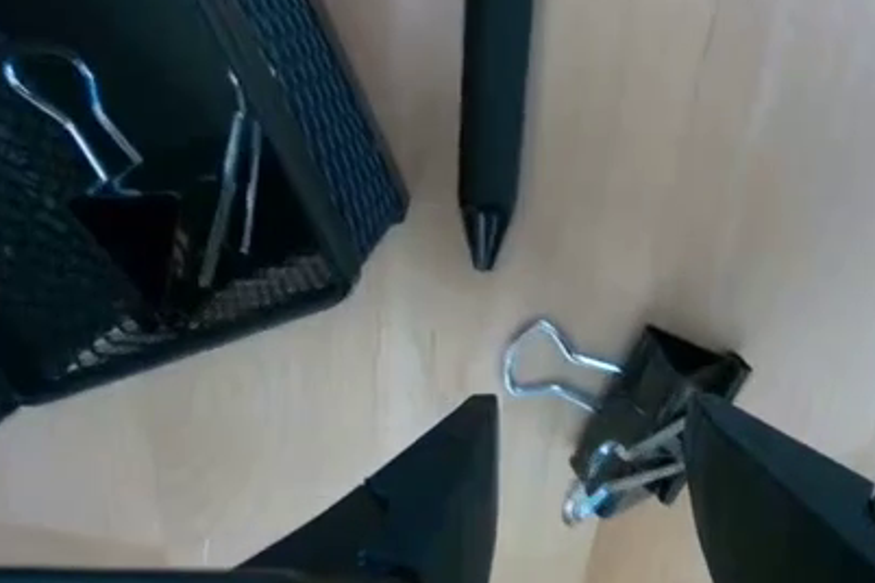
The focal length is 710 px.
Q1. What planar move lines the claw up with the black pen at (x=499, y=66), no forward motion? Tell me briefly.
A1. Translate 1.2 centimetres to the left and 5.3 centimetres up.

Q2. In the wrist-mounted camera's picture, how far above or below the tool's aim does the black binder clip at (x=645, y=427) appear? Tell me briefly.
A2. That's 0.8 centimetres down, gripper frame.

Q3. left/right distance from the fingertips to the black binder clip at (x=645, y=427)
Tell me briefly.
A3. Roughly 1.4 centimetres to the right for the black binder clip at (x=645, y=427).

